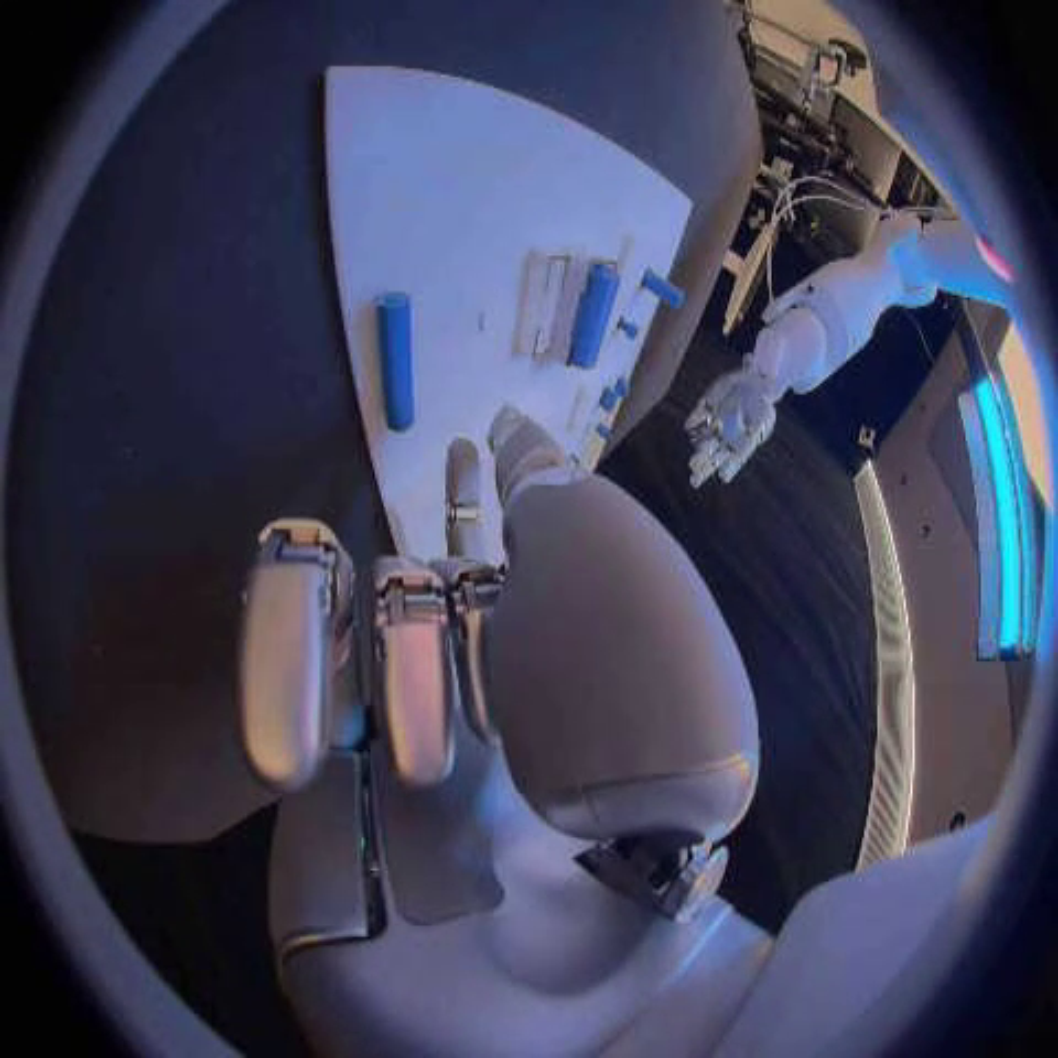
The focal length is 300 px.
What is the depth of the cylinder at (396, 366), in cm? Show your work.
Real span ≈ 5.3 cm
Edges: (393, 294), (399, 430)
Span in pixels = √((399 − 393)² + (430 − 294)²) = 136 px
Distance from the camera = focal length × real span / span in pixels = 300 × 5.3 / 136 = 11.7 cm
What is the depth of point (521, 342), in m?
0.189
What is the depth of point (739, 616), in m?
0.831
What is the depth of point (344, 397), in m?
0.124
